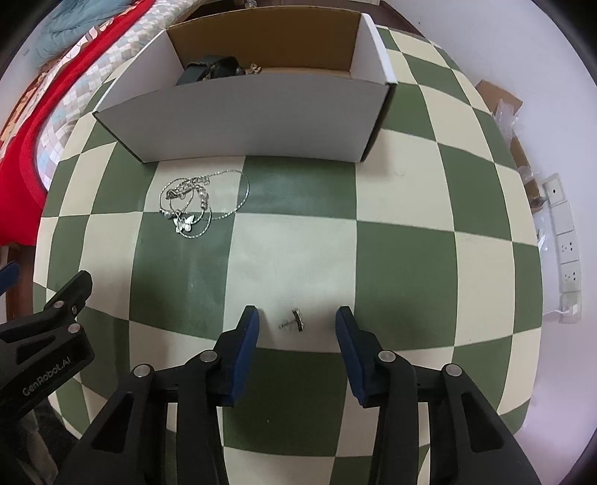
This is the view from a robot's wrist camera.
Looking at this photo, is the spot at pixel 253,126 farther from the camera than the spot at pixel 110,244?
Nope
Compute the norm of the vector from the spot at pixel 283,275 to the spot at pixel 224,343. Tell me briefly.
~0.054 metres
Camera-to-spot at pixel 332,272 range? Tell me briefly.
Estimated at 0.128 metres.
